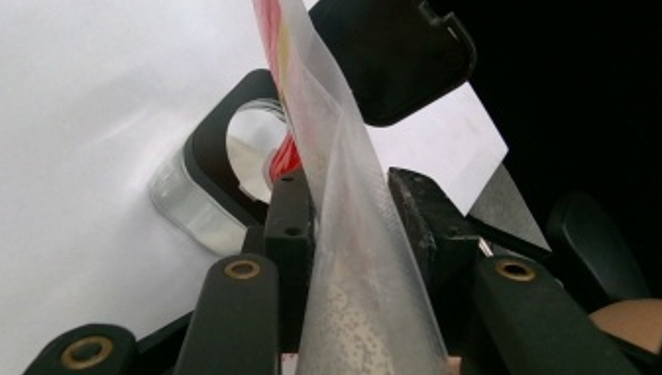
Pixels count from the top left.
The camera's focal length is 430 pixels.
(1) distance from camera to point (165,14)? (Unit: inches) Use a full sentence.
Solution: Point (165,14) sits 11 in from the camera.
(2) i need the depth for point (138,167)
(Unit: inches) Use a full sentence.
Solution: From the viewpoint of this photo, point (138,167) is 10 in away.
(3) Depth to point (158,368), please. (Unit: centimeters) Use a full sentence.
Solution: The camera sees point (158,368) at a depth of 7 cm.
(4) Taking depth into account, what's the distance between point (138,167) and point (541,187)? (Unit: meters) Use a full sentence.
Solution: Taking depth into account, point (138,167) and point (541,187) are 1.25 m apart.
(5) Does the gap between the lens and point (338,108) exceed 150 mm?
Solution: no
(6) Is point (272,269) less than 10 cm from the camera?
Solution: yes
